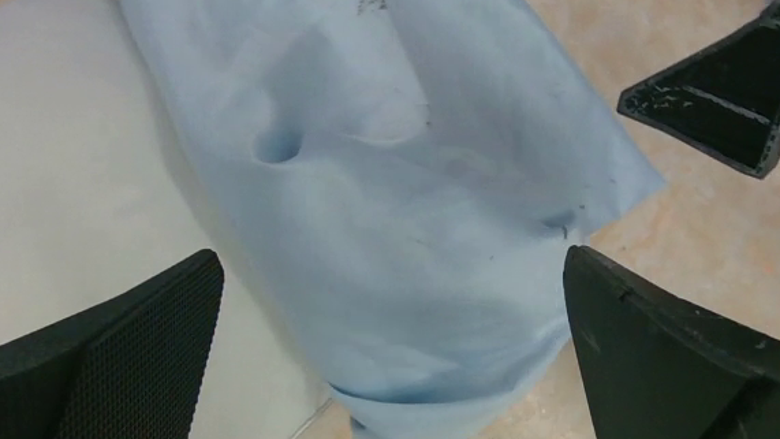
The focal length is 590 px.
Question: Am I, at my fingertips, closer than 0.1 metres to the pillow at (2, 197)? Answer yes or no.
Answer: no

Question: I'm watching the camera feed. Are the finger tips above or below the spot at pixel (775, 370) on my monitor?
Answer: above

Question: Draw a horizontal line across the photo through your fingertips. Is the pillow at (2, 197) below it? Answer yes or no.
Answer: no

